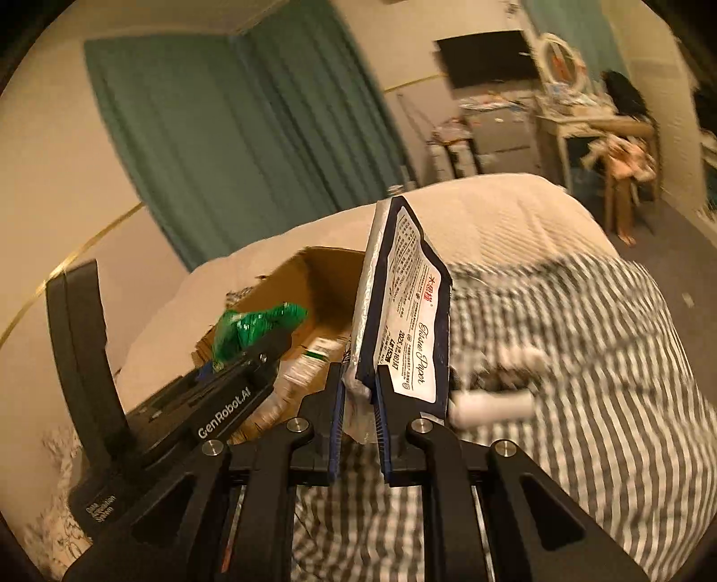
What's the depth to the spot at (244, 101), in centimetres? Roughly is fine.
168cm
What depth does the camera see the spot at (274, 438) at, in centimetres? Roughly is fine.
7cm
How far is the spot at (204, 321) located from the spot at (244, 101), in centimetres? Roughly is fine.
202cm
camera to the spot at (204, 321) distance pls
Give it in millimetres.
666mm
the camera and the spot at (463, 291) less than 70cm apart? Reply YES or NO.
YES
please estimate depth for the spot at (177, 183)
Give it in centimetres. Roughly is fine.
116cm
